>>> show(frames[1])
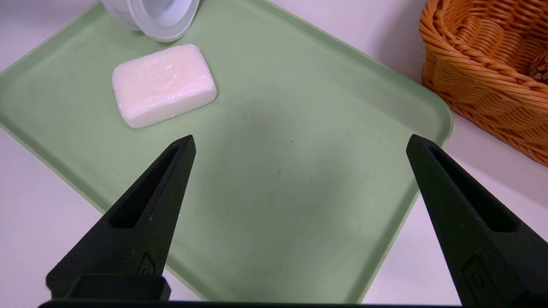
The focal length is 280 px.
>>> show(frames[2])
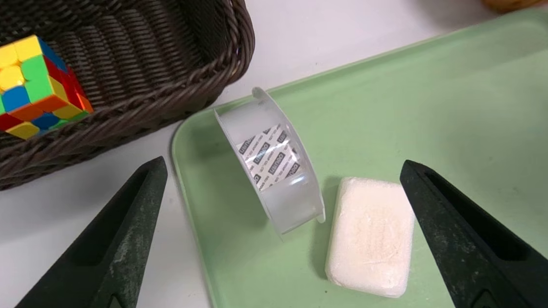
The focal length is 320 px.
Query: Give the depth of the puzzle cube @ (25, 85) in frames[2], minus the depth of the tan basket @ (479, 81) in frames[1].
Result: 3.2 cm
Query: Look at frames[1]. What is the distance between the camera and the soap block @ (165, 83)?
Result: about 24.7 cm
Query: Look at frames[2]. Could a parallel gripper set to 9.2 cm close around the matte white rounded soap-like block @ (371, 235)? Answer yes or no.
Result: yes
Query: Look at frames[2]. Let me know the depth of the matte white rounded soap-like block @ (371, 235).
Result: about 23.6 cm
